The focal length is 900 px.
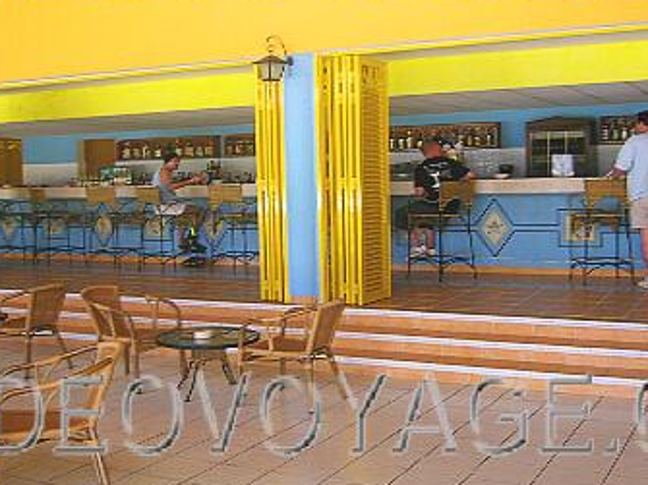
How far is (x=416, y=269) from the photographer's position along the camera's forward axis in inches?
416

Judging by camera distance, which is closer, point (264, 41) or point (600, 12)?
point (600, 12)

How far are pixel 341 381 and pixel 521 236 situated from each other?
14.9ft

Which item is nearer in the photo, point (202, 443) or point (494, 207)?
point (202, 443)

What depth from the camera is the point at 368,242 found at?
8194mm

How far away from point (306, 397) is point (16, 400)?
2223mm

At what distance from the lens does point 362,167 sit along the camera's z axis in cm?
808

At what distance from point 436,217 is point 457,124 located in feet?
8.03

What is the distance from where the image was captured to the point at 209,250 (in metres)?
11.8

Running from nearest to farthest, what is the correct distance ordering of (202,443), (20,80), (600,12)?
(202,443)
(600,12)
(20,80)

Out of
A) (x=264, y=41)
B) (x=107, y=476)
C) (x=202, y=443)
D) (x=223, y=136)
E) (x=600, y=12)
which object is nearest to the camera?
(x=107, y=476)

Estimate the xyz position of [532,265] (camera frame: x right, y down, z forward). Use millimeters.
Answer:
(2342, 258, 10096)

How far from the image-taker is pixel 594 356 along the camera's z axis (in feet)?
21.4

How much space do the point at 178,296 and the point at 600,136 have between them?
540cm

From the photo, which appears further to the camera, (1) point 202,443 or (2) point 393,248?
(2) point 393,248

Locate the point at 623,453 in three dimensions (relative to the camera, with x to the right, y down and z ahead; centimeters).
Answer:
(165, 116, 500)

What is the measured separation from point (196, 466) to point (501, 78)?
5.89 meters

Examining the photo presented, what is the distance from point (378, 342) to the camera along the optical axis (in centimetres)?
733

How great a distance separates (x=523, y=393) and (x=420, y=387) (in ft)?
2.35

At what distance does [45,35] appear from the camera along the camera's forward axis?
971 cm

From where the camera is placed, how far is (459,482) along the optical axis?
4.60 metres

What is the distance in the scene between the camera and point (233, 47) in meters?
8.50

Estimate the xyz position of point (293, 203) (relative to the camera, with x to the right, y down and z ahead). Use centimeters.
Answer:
(-28, -36, 836)
